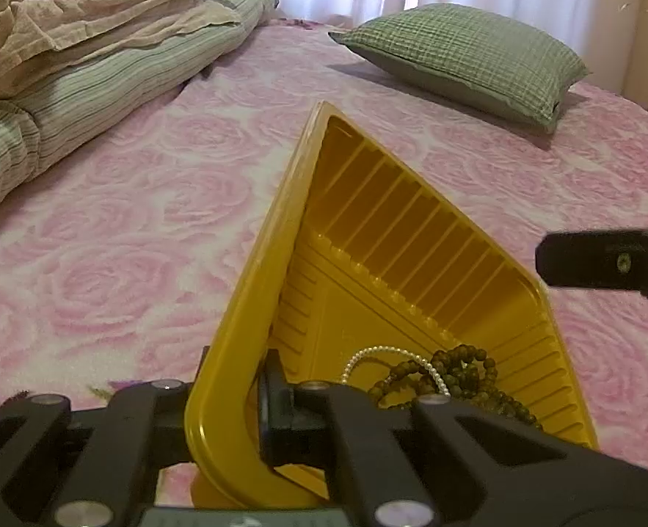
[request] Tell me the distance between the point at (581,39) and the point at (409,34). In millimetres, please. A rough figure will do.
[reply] 1193
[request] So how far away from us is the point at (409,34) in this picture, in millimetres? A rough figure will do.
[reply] 913
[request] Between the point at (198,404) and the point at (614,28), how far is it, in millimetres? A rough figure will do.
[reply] 2092
